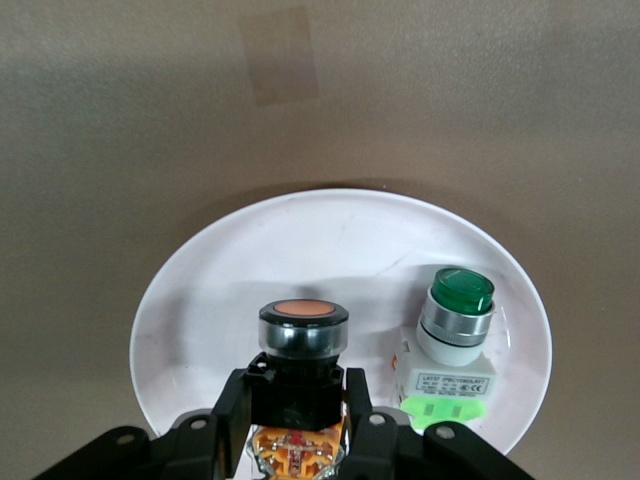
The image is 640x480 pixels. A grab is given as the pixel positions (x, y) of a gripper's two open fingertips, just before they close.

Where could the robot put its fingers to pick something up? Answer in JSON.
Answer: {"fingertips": [[300, 234], [312, 157]]}

